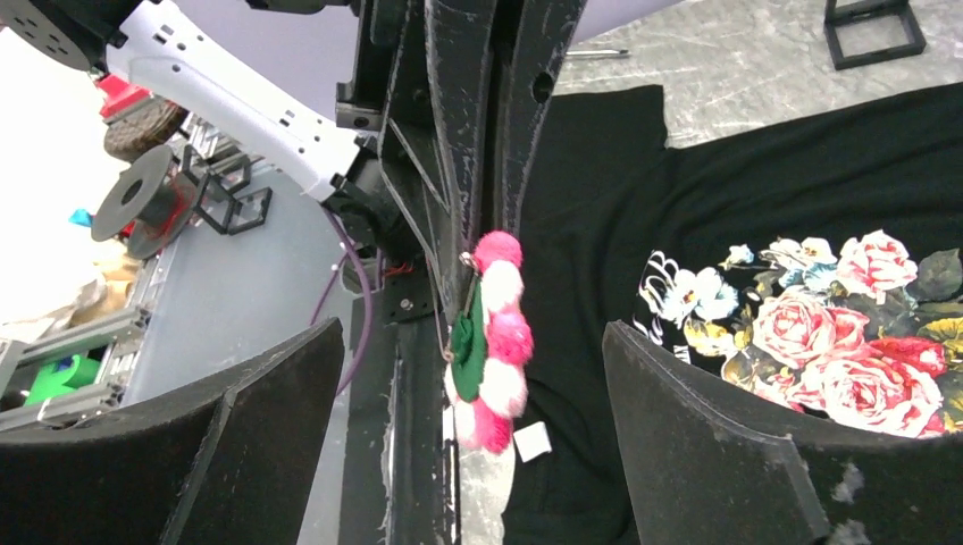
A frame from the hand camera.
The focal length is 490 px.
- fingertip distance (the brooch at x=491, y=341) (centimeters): 1.2
